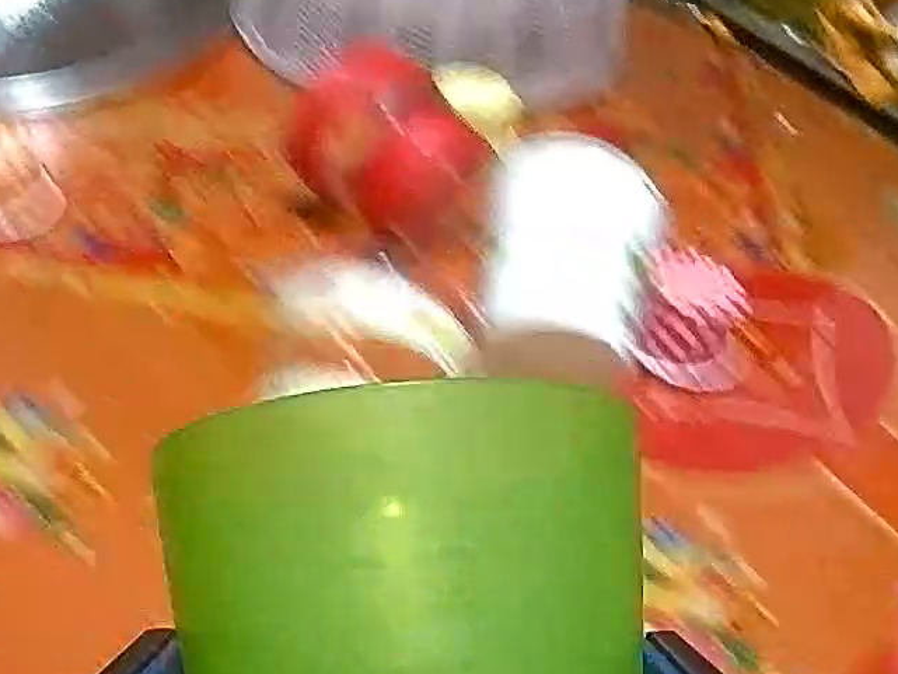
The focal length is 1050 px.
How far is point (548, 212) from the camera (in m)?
0.364
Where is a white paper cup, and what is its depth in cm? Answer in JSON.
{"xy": [576, 220], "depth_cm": 35.9}
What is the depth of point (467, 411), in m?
0.120
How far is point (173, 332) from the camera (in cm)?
39.2
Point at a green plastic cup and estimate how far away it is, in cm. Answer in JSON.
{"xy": [405, 580], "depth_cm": 11.8}
